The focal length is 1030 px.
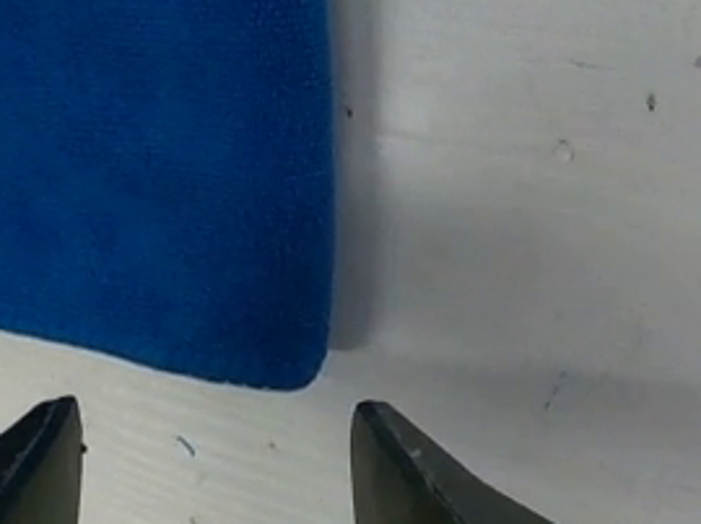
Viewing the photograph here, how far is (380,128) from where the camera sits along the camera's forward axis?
0.170 metres

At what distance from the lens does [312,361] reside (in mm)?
175

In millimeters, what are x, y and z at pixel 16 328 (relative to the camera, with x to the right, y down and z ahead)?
(-66, 13, 195)

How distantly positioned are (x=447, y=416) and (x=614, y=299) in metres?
0.036

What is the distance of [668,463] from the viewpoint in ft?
0.565

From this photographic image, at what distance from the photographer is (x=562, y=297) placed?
0.169m

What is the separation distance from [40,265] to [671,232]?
0.109m

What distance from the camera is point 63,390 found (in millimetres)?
210

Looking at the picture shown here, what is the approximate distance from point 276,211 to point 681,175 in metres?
0.061

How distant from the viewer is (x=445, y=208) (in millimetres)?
171

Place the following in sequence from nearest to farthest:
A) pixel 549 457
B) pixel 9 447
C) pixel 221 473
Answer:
pixel 9 447 → pixel 549 457 → pixel 221 473

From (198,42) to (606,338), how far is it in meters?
0.080

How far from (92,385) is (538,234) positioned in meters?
0.097

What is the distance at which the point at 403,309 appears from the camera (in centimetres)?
17.9

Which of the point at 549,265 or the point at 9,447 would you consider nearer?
the point at 9,447

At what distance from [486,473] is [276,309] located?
0.048 metres

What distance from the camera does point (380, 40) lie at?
16.6 centimetres

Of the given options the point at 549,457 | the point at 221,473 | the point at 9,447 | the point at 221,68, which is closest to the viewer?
the point at 9,447

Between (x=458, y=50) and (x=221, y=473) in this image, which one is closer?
(x=458, y=50)

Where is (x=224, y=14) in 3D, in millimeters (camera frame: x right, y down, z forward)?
(-19, -37, 154)

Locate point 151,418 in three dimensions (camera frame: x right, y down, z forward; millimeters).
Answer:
(-41, 32, 205)

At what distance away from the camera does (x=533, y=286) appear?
6.71 inches
